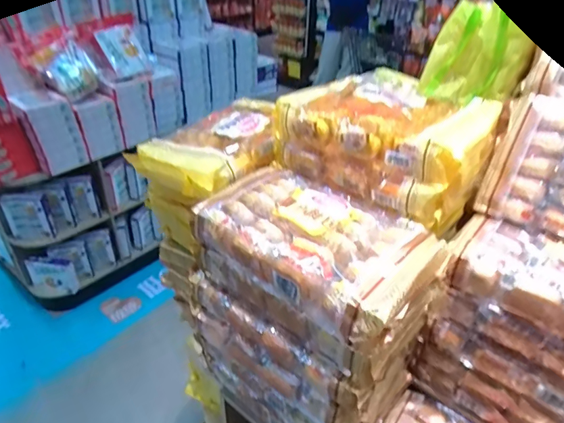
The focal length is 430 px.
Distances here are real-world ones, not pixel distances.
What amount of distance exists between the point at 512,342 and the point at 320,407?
289mm

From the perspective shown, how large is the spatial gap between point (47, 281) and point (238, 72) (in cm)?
128.3

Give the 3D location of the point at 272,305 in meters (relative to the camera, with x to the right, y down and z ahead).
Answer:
(-0.013, 0.135, 0.610)

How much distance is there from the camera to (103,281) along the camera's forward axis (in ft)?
6.69

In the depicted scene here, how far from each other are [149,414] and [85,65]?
4.164 ft

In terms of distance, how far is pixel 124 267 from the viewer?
2092 mm

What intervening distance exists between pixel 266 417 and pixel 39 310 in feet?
5.84

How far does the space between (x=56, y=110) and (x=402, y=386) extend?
132.0 cm

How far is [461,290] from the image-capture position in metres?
0.63

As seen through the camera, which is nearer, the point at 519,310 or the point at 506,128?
the point at 519,310

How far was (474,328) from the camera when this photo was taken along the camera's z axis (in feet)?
2.18

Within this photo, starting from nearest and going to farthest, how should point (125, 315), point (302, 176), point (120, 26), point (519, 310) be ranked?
1. point (519, 310)
2. point (302, 176)
3. point (120, 26)
4. point (125, 315)

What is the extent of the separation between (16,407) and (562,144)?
83.37 inches

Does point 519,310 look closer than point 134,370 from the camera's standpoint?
Yes

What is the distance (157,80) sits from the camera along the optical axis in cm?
161.6

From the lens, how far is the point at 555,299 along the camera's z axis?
0.55 m

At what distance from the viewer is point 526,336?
590 millimetres

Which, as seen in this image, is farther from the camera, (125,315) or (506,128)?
(125,315)

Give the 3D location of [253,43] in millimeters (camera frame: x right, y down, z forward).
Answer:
(-133, -796, 2021)

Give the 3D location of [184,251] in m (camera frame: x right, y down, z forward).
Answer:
(-0.208, 0.086, 0.914)

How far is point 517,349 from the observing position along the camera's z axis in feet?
1.99

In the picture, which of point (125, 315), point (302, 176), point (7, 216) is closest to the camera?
point (302, 176)

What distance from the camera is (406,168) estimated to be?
612 millimetres
